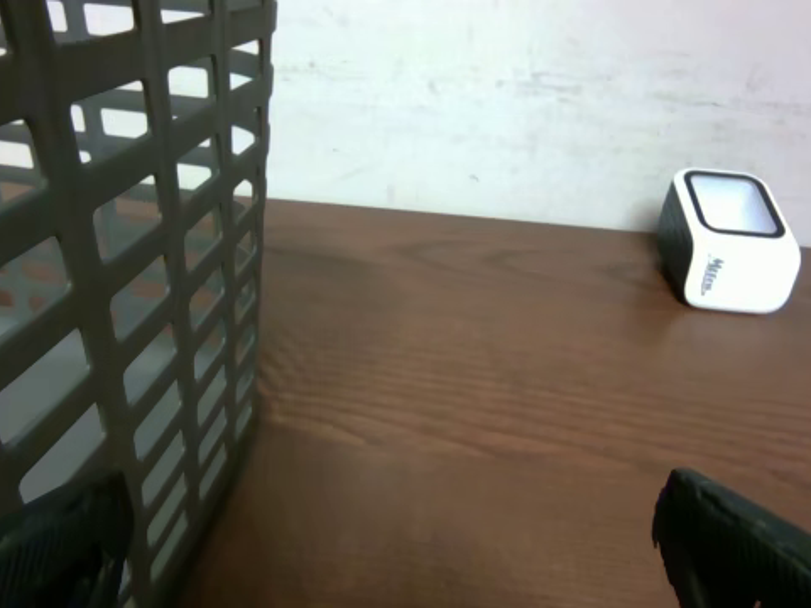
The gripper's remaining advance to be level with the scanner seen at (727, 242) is 34.6 centimetres.
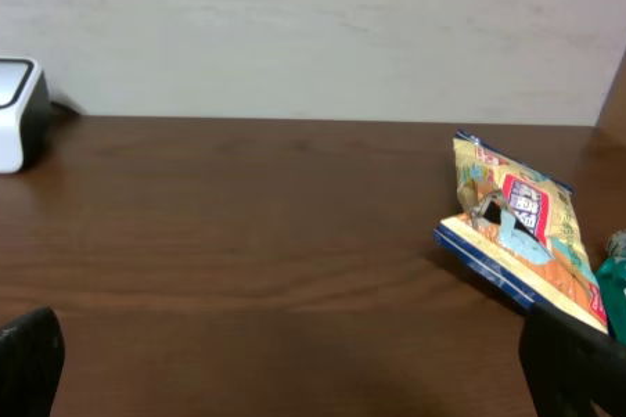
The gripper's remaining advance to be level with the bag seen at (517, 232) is 20.1 centimetres.
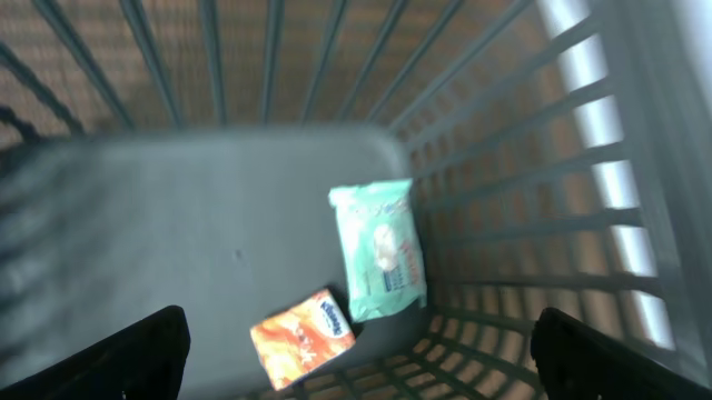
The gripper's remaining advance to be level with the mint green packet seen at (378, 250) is 21.4 centimetres.
